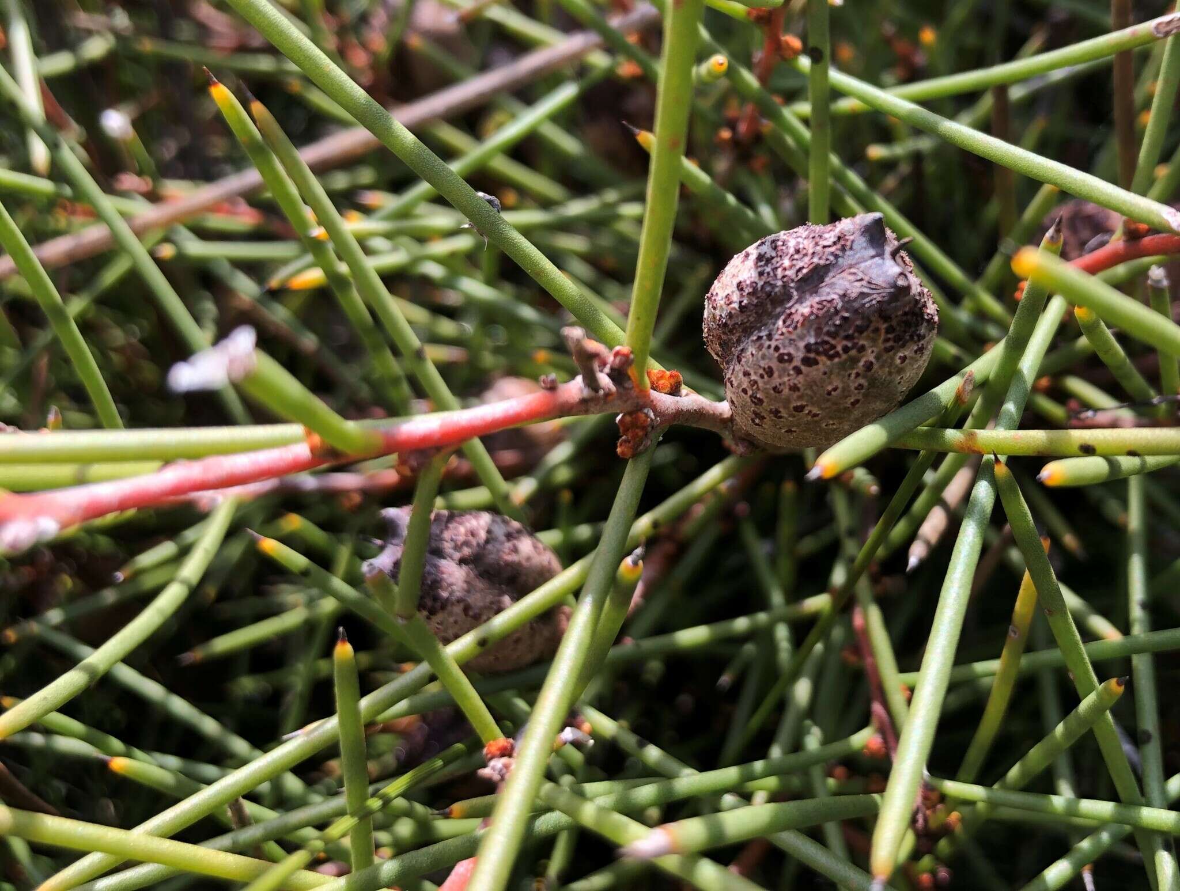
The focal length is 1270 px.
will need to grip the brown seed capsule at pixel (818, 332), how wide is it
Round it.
0.02 meters.
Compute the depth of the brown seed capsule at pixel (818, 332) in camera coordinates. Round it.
0.10 meters.
